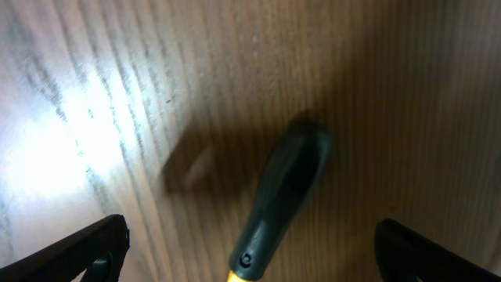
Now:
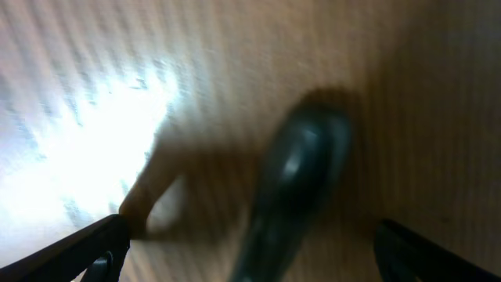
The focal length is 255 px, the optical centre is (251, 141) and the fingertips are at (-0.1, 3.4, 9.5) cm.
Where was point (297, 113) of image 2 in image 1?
[294, 128]
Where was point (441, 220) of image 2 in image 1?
[390, 207]
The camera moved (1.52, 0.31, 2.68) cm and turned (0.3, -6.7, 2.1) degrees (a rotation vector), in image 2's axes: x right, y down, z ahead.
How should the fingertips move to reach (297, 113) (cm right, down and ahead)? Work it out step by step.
In image 1: (294, 128)
Lens distortion: small
With the camera's turn undone = (294, 128) rotated by (-0.3, 6.7, -2.1) degrees = (325, 127)
Shift in x = 325 - 297 = 28 px
Pixels from centre = 325 - 251 = 74 px
Depth = (focal length × move right - pixels from centre × move ahead) / shift = (255 × 1.52 - 74 × 2.68) / 28 = (387.6 - 198.32) / 28 = 189.28 / 28 = 6.8 cm
Right of the camera = (x - centre x) × depth / focal length = (297 - 251) × 6.8 / 255 = 1.2 cm
Down from the camera = (y - centre y) × depth / focal length = (113 - 141) × 6.8 / 255 = -0.7 cm
Offset = (right, down, depth) - fingertips = (1.2, -0.7, 6.8) - (-0.1, 3.4, 9.5) = (1.3, -4.1, -2.7) cm
Between the fingers? no
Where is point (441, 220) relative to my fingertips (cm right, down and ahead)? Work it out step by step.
In image 1: (390, 207)
Lens distortion: small, but the point shifts too little to triangulate reliably
Depth by eye ≈ 9.6 cm
Right of the camera = (x - centre x) × depth / focal length = (441 - 251) × 9.6 / 255 = 7.2 cm
Down from the camera = (y - centre y) × depth / focal length = (220 - 141) × 9.6 / 255 = 3.0 cm
Offset = (right, down, depth) - fingertips = (7.2, 3.0, 9.6) - (-0.1, 3.4, 9.5) = (7.3, -0.4, 0.1) cm
Between the fingers? no
